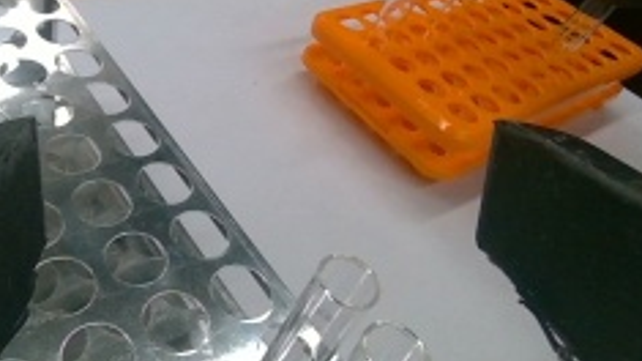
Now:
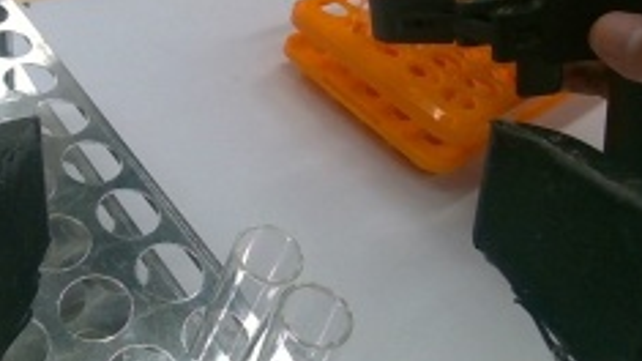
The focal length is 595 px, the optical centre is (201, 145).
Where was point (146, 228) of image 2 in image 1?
[178, 197]
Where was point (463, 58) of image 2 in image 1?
[469, 77]
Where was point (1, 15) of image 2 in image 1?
[51, 5]
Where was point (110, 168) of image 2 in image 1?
[146, 144]
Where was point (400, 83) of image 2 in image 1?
[410, 96]
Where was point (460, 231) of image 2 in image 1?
[462, 232]
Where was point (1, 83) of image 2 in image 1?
[53, 65]
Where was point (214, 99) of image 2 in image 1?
[235, 100]
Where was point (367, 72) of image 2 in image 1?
[380, 83]
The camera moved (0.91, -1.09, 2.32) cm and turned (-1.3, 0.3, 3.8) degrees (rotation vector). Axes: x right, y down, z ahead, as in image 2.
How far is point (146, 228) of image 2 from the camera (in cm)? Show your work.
Same point in image 1: (178, 197)
Lens distortion: small
Corrected for the turn = (178, 197) rotated by (1.3, -0.3, -3.8) degrees = (178, 185)
Parallax in y = 185 - 228 = -43 px
Pixels from centre = 185 - 145 = 40 px
Depth = (focal length × move down - pixels from centre × move ahead) / parallax = (595 × (-1.09) - 40 × 2.32) / (-43) = (-648.55 - 92.8) / (-43) = -741.35 / (-43) = 17.2 cm
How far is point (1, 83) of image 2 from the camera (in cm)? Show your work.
Same point in image 1: (53, 65)
Lens distortion: small
Corrected for the turn = (53, 65) rotated by (1.3, -0.3, -3.8) degrees = (44, 61)
Parallax in x = 44 - 1 = 43 px
Pixels from centre = 44 - 201 = -157 px
Depth = (focal length × move right - pixels from centre × move ahead) / parallax = (595 × 0.91 - (-157) × 2.32) / 43 = (541.45 - (-364.24)) / 43 = 905.69 / 43 = 21.1 cm
